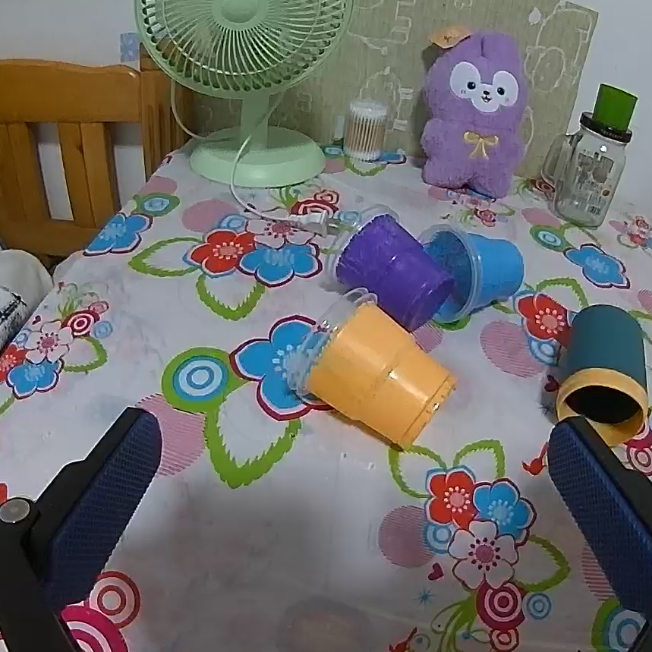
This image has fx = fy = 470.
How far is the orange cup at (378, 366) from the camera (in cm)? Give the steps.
Physical span ≈ 6.0 cm
Endpoints: (338, 411), (409, 333)
Apparent span = √((409 - 338)² + (411 - 333)²) = 105 px
Distance = focal length · physical span / apparent span = 470 · 6.0 / 105 = 26.9 cm
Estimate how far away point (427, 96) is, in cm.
57.2
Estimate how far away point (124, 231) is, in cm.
42.1
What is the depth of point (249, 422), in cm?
27.3
